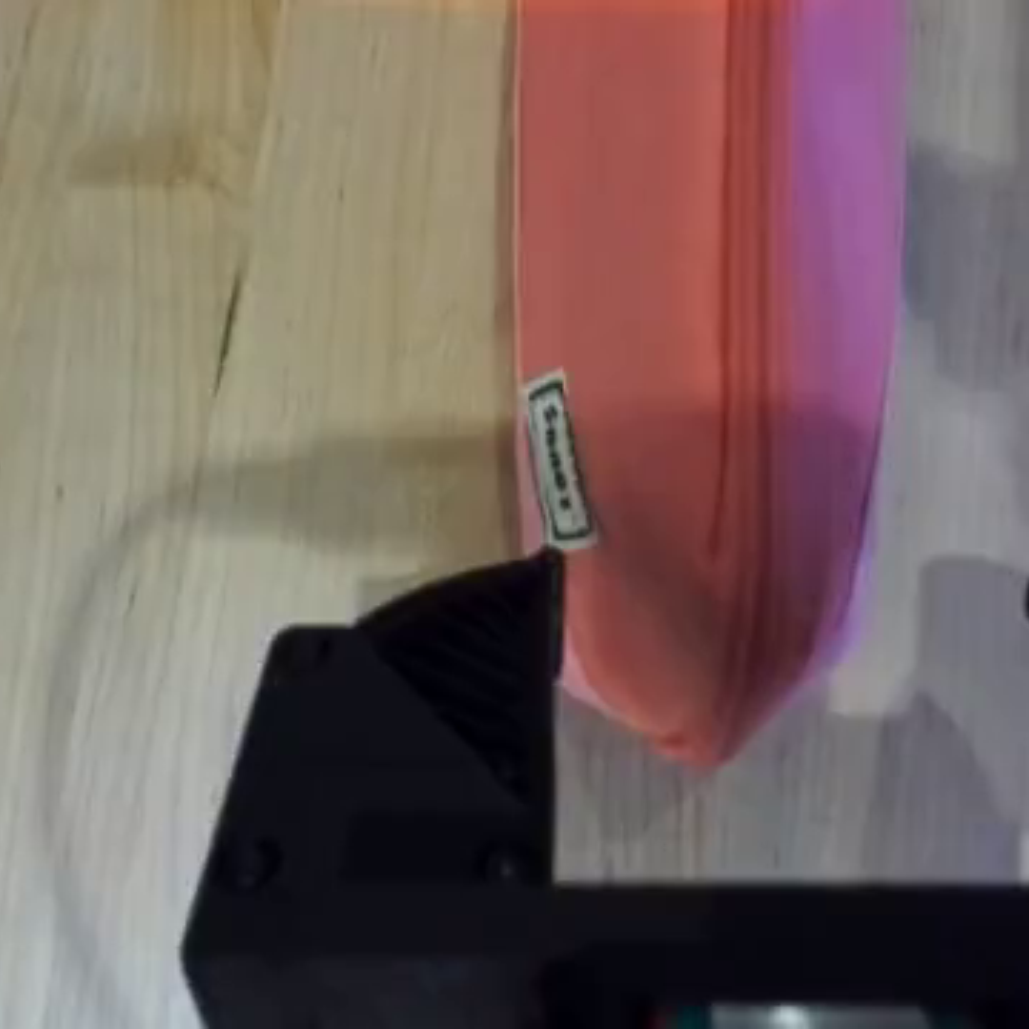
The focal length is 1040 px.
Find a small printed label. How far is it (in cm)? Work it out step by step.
Pixel: (553, 447)
Opposite edges: (538, 378), (573, 546)
Apparent span = √((573 − 538)² + (546 − 378)²) = 172 px
Actual span ≈ 3.7 cm
Depth = focal length × actual span / apparent span = 1040 × 3.7 / 172 = 22.4 cm
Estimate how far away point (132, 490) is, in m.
0.257
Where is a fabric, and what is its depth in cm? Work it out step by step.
Pixel: (710, 112)
Opposite edges: (567, 383), (884, 383)
Apparent span = 884 − 567 = 317 px
Actual span ≈ 6.1 cm
Depth = focal length × actual span / apparent span = 1040 × 6.1 / 317 = 20.0 cm
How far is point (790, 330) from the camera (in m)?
0.185
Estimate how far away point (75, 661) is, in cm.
25.3
